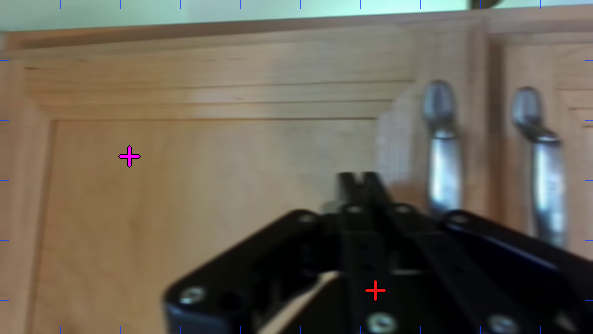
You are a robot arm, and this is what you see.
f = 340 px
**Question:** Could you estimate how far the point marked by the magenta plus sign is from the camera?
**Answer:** 24.4 cm

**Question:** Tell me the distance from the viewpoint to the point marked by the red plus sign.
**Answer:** 7.8 cm

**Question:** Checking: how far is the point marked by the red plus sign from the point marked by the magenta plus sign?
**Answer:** 21.9 cm

